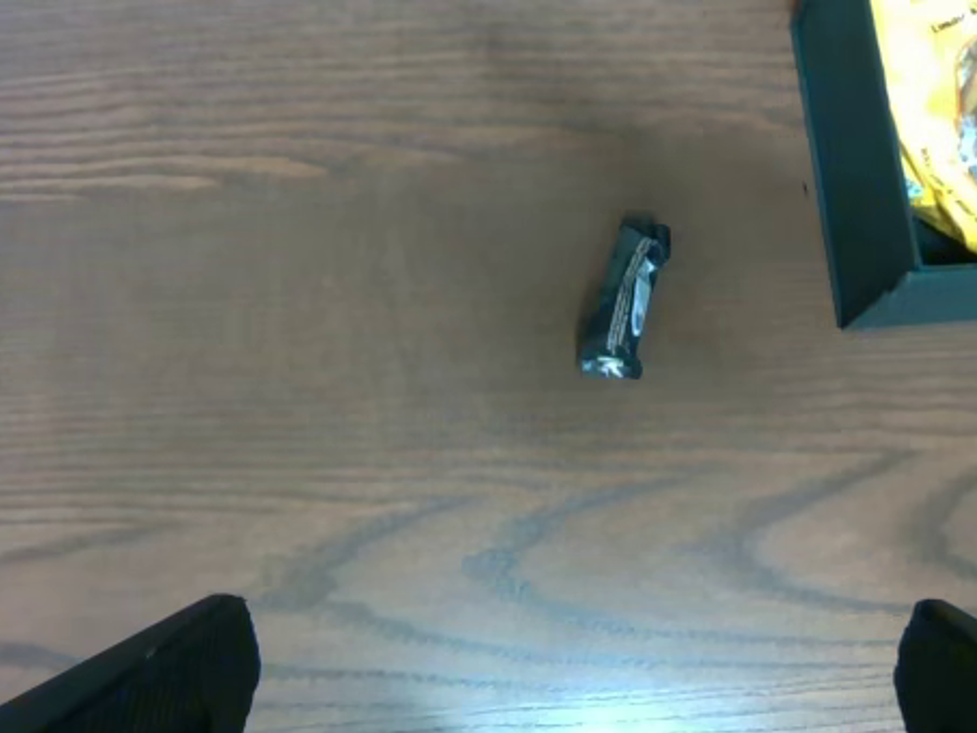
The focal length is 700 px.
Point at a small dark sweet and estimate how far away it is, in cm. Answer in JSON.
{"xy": [611, 341], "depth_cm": 33.4}
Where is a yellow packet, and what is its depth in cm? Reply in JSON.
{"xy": [945, 39], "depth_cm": 31.2}
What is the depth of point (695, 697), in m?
0.320
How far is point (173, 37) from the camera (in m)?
0.398
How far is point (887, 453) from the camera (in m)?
0.341
